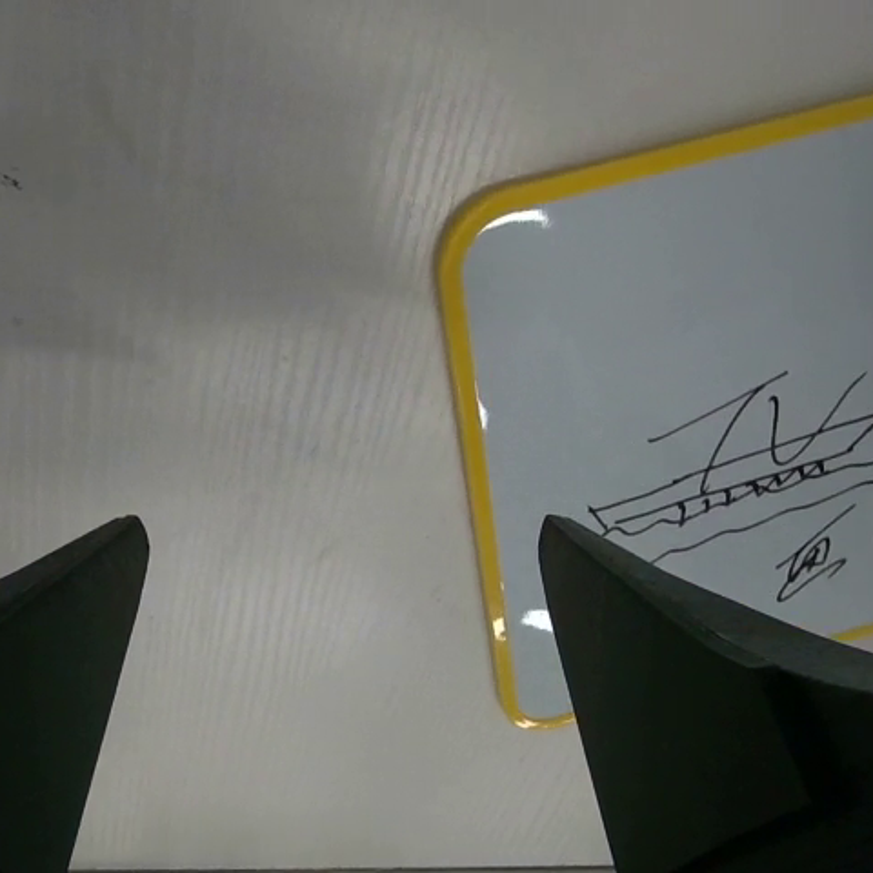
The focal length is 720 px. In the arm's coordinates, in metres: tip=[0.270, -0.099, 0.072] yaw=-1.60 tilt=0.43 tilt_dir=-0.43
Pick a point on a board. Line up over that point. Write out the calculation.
Board: pixel (684, 326)
Where the gripper would land: (304, 411)
Gap right in the image ≈ 0.111 m
Gap up in the image ≈ 0.019 m
Image right, in the arm's axes = (cos(yaw), sin(yaw)) = (cos(-1.60), sin(-1.60)) = (-0.029, -1.000)
Image up, in the arm's axes = (-sin(yaw), cos(yaw)) = (1.000, -0.029)
Move = gap right * image right + gap up * image up = 0.111 * (-0.029, -1.000) + 0.019 * (1.000, -0.029) = (0.016, -0.112) m
Target = tip + move = (0.270, -0.099) + (0.016, -0.112) = (0.286, -0.211) m
Length of the move = sqrt(0.016^2 + (-0.112)^2) = 0.113 m
Lined up before moving (within 0.02 m)? 0.113 >= 0.02, so no
